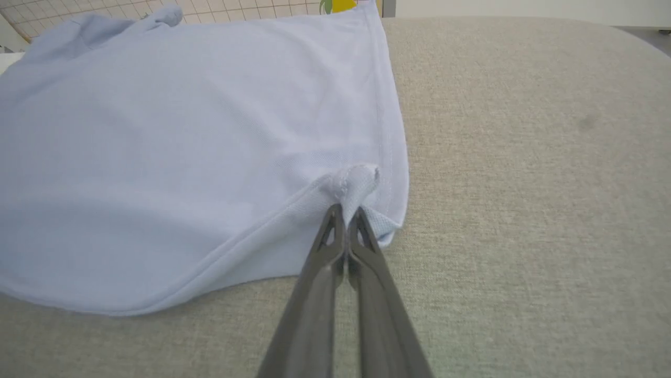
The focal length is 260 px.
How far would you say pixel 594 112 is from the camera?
0.186m

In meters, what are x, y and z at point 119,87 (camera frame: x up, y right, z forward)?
(0.090, -0.194, 0.225)

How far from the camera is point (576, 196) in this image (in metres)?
0.146

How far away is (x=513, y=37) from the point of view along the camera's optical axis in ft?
0.845

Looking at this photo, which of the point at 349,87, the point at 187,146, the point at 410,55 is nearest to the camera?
the point at 187,146

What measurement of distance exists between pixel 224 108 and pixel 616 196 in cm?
26.8

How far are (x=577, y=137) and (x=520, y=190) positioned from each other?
7.2 centimetres

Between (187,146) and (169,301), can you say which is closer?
(169,301)

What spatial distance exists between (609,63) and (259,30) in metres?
0.349

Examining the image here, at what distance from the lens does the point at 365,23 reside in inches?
11.38

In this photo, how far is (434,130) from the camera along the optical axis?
175mm

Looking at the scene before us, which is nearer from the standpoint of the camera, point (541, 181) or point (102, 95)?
point (541, 181)

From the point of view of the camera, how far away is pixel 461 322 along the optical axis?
0.114 meters

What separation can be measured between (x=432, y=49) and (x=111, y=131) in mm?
284

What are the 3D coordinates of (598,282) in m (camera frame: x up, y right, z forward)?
(-0.046, 0.129, 0.121)

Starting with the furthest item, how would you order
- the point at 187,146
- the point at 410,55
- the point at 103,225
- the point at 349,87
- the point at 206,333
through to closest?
the point at 410,55 > the point at 349,87 > the point at 187,146 > the point at 103,225 > the point at 206,333

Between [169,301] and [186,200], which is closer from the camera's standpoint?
[169,301]

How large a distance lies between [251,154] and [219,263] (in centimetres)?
7.5

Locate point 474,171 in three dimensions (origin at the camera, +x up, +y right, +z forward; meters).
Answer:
(0.010, 0.084, 0.156)

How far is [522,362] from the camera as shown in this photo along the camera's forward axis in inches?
4.12

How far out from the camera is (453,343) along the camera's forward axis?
11.0 cm

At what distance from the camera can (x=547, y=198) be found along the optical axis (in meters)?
0.146

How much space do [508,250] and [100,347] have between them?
0.203 meters
